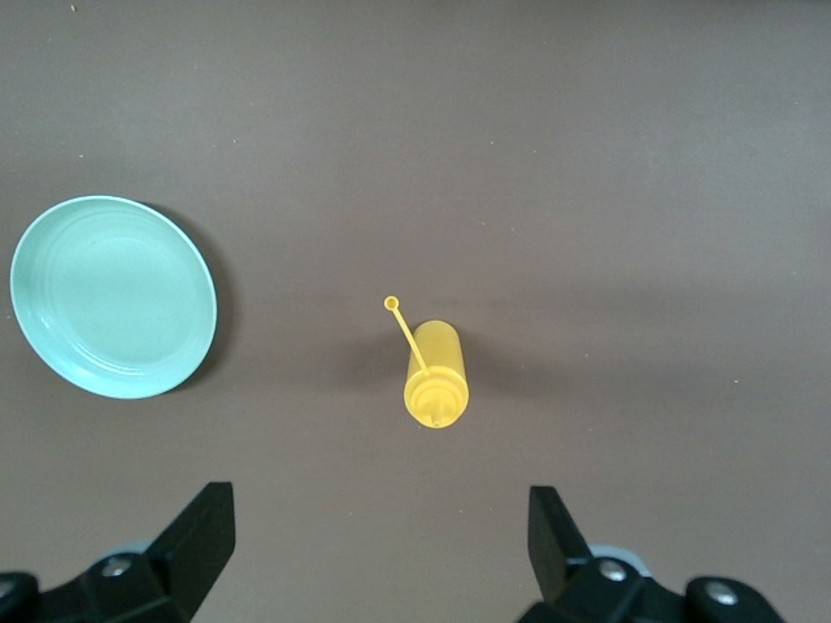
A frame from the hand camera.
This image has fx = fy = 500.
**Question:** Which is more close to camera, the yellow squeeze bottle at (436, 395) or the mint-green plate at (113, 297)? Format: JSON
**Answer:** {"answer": "yellow squeeze bottle"}

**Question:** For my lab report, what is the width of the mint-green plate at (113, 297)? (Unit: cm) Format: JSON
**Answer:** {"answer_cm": 19.7}

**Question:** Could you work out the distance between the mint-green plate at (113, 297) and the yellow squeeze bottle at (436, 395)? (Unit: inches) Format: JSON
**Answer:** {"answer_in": 13.9}

